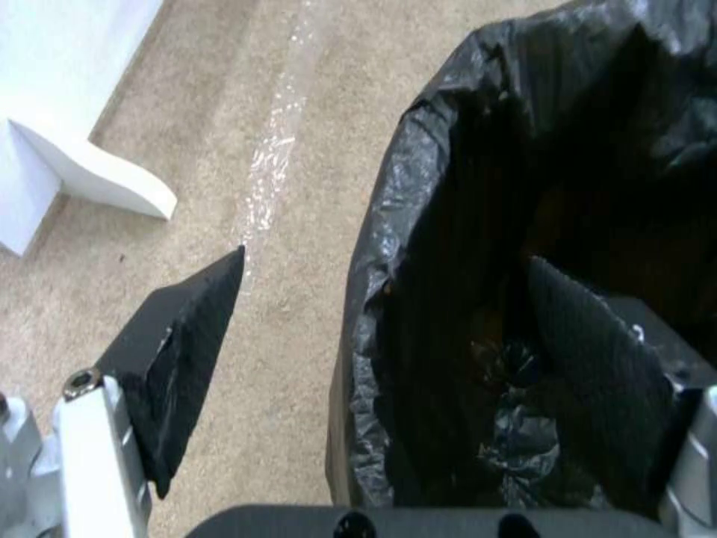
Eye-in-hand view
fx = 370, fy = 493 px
Camera-to-surface at x=272, y=268 range in centimetres?
Around 42.7cm.
What depth would a depth sensor at the camera report for the surface at x=19, y=153 in centimetres?
The camera is 38.8cm from the surface at x=19, y=153.
What's the additional depth of the surface at x=37, y=353 compared with the surface at x=514, y=116 in centimetres?
23.0cm more distance.
Estimate how far from the lens the surface at x=141, y=292 is. Answer in centimetres.
Roughly 40.9cm.
The surface at x=190, y=25 is less than 30cm from camera, true?
Nope.
